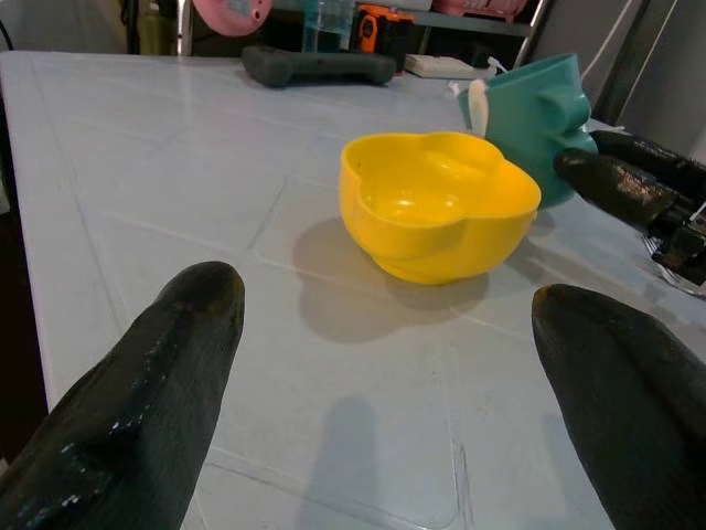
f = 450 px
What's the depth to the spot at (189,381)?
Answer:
around 6.9 centimeters
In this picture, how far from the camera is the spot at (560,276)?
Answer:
around 27.9 centimeters
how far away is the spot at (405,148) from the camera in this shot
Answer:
around 28.1 centimeters
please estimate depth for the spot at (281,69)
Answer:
around 51.6 centimeters
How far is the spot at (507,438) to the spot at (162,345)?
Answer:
around 15.1 centimeters
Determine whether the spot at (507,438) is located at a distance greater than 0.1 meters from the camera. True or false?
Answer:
true
